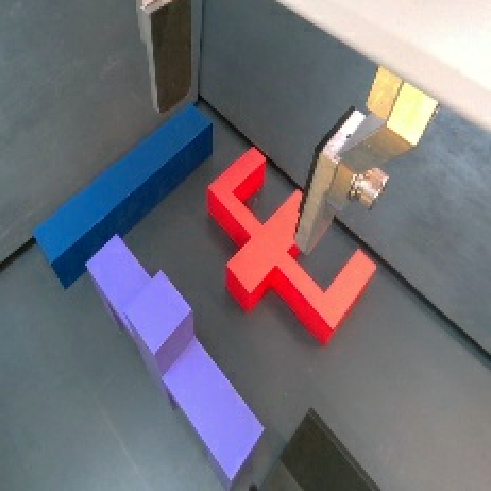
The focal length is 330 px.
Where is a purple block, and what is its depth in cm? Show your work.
Position in the image: (211, 402)
Endpoints: (191, 425), (238, 397)
Apparent size = sqrt((238 - 191)**2 + (425 - 397)**2) = 55 px
Real size ~ 3.2 cm
Distance = focal length * real size / apparent size = 330 * 3.2 / 55 = 19.2 cm
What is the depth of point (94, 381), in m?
0.28
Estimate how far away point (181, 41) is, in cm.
15.1
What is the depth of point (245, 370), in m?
0.28
